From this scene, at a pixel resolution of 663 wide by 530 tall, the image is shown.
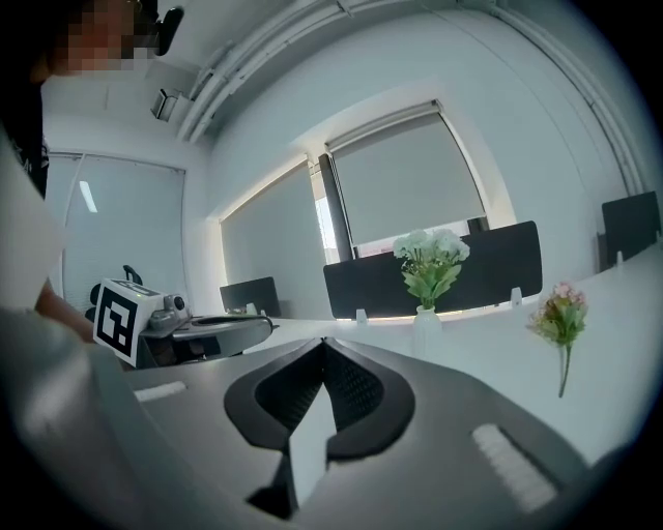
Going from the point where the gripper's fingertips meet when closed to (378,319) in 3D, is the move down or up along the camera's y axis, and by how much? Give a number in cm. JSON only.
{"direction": "down", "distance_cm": 16.1}

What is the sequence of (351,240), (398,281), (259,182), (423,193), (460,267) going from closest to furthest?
(460,267), (398,281), (423,193), (351,240), (259,182)

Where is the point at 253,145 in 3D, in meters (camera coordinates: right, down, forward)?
(-0.577, -0.885, 0.954)

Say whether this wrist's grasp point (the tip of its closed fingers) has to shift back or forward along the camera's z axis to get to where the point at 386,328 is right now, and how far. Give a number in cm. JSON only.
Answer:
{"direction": "forward", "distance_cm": 37.6}

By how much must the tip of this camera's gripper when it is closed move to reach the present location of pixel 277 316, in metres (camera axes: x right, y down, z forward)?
(-0.293, 0.258, 0.739)

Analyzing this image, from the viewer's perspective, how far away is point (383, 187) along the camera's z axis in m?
0.74

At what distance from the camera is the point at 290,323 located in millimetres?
744

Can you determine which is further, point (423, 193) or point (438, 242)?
point (423, 193)

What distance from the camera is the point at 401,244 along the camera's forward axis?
31.3 centimetres

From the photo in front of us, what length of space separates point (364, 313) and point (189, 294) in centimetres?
157.3

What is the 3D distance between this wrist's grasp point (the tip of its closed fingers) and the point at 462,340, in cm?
40.2

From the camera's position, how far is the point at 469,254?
0.38 m

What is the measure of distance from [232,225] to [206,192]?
612mm

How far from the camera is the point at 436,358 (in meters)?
0.26

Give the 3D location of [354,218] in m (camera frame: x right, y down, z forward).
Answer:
(0.138, -0.236, 0.830)

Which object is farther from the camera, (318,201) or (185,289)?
(185,289)

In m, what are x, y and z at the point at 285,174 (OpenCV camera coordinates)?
(-0.309, -0.615, 0.992)

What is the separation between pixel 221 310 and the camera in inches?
55.20

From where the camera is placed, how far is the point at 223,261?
4.914ft

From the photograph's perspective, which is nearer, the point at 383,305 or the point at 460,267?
the point at 460,267

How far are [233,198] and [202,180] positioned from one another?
729mm

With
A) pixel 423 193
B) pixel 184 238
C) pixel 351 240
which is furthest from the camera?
pixel 184 238

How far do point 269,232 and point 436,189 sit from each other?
1057 mm

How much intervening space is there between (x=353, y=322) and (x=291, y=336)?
25.3cm

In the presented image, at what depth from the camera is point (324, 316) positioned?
898 millimetres

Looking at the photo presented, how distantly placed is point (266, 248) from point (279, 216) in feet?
0.85

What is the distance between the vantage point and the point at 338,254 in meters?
0.94
